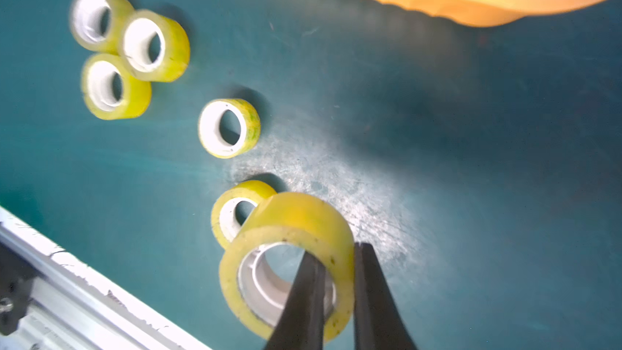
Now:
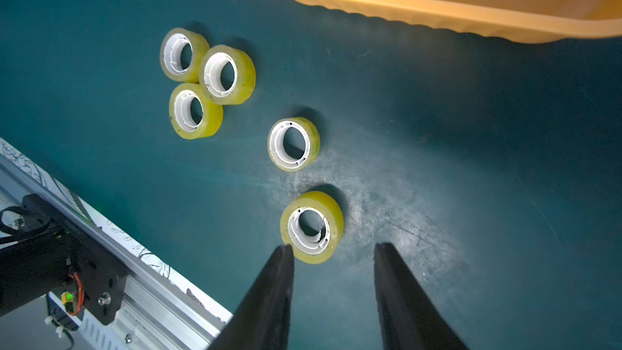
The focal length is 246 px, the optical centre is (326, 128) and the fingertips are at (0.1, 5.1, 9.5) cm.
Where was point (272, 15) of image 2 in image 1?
out of view
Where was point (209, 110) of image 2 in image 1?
[132, 86]
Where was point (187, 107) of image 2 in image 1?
[107, 83]
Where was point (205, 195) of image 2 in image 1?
[128, 184]
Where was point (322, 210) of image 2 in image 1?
[258, 201]
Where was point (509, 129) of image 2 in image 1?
[451, 117]
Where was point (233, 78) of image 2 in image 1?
[160, 50]
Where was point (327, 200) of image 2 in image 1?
[265, 190]
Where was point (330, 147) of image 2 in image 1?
[271, 132]
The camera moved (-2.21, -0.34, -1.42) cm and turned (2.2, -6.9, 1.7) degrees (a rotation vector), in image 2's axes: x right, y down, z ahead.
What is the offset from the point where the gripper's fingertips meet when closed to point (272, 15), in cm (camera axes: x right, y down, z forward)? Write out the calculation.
In image 1: out of view, so can't triangulate
Estimated depth ≈ 21.4 cm
Right of the camera ≈ -4.7 cm
Down from the camera ≈ -9.1 cm
From the fingertips = (right, down, depth) - fingertips = (-4.7, -9.1, 21.4) - (0.1, 5.1, 9.5) = (-4.8, -14.2, 11.9) cm
Is that point where the fingertips would close? no
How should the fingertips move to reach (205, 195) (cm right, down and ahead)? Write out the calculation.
In image 1: (128, 184)
Lens distortion: small
Corrected for the turn = (128, 184) rotated by (-2.2, 6.9, -1.7) degrees = (173, 194)
Shift in x = 173 - 205 = -32 px
Pixels from centre = 173 - 326 = -153 px
Depth = (focal length * move right - pixels from centre * move ahead) / shift = (246 * (-2.21) - (-153) * (-1.42)) / (-32) = (-543.66 - 217.26) / (-32) = -760.92 / (-32) = 23.8 cm
Right of the camera ≈ -11.8 cm
Down from the camera ≈ 6.1 cm
From the fingertips = (right, down, depth) - fingertips = (-11.8, 6.1, 23.8) - (0.1, 5.1, 9.5) = (-11.9, 1.0, 14.3) cm
Is that point where the fingertips would close? no
